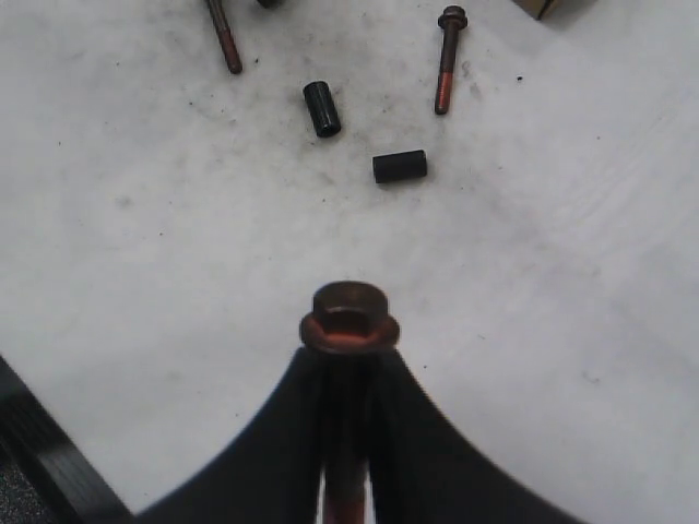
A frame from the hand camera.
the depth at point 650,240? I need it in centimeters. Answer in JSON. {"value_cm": 34.4}
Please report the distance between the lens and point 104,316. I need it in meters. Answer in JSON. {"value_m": 0.349}
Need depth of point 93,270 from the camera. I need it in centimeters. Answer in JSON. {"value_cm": 35.6}
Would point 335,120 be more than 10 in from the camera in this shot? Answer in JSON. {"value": true}
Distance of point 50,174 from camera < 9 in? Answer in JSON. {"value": false}
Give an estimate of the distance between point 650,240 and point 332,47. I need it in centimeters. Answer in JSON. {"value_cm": 24.9}
